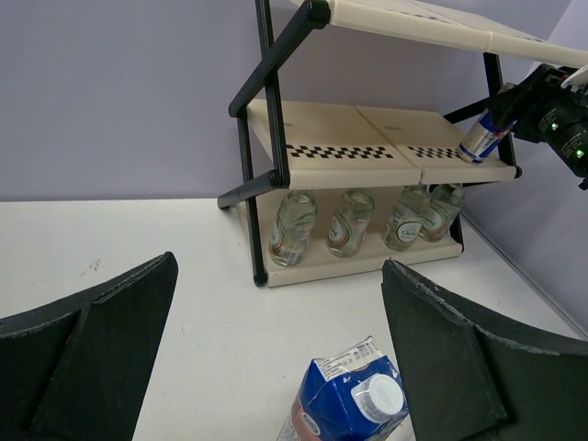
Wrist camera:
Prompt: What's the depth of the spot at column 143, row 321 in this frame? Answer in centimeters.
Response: 11.8 cm

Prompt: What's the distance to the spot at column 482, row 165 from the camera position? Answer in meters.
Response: 0.647 m

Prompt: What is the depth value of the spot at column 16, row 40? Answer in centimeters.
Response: 50.7 cm

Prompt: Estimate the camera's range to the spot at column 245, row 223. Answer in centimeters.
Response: 71.0 cm

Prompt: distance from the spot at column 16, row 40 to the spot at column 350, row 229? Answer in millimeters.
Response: 579 mm

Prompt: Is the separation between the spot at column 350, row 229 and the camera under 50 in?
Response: yes

